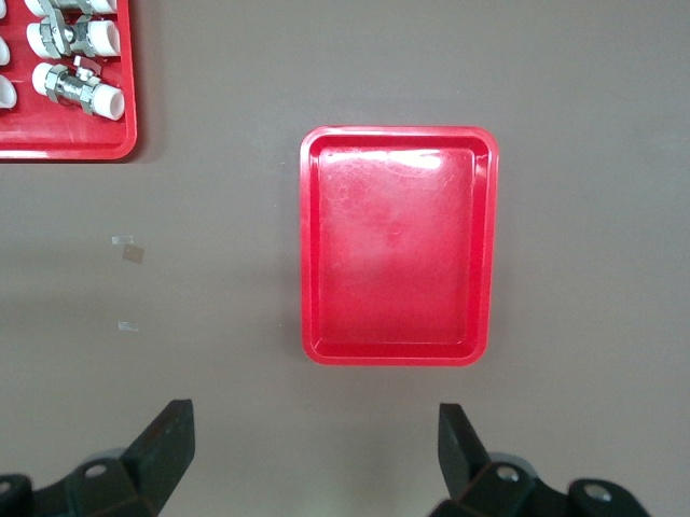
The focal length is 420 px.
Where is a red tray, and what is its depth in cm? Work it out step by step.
Location: (399, 199)
Edge pixels: (398, 127), (398, 364)
Apparent size = 364 - 127 = 237 px
Physical size ≈ 32.8 cm
Depth = focal length * physical size / apparent size = 420 * 32.8 / 237 = 58.1 cm
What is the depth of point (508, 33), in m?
0.550
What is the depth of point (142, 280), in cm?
61.4
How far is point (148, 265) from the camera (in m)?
0.610
